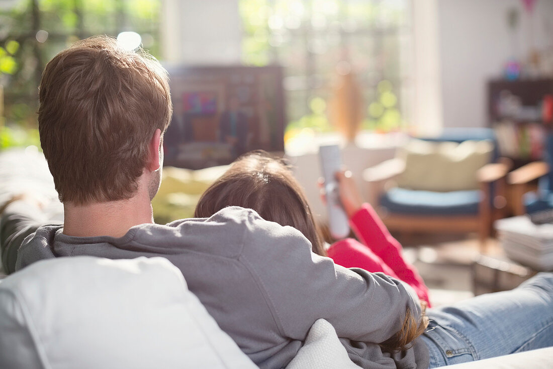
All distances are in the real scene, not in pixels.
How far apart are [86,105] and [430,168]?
12.3ft

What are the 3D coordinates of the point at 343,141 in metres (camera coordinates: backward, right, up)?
(-5.00, 0.62, 0.40)

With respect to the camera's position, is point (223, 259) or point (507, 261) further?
point (507, 261)

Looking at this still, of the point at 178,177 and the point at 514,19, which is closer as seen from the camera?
the point at 178,177

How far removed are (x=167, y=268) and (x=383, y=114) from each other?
17.1ft

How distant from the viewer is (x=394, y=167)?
446cm

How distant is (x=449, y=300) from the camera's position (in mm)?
3008

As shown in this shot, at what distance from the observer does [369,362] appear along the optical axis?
3.31 ft

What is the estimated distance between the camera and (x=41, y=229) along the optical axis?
1034mm

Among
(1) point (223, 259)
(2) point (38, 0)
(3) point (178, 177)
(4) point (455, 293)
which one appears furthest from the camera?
(2) point (38, 0)

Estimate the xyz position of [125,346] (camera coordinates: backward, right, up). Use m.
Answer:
(-0.67, -0.19, -0.20)

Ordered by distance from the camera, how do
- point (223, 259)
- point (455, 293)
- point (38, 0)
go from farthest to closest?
point (38, 0) > point (455, 293) > point (223, 259)

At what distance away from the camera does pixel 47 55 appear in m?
4.91

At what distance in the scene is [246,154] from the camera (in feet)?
4.59

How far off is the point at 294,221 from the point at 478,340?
1.69 feet

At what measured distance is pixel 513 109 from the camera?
202 inches

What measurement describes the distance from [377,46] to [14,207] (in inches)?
186

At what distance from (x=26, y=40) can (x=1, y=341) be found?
4865 mm

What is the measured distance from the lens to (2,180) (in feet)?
7.56

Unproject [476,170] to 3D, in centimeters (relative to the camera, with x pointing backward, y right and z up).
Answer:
(-408, 152, 11)

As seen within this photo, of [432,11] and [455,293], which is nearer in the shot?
[455,293]

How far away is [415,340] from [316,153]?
152 inches

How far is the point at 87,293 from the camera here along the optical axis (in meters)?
0.67
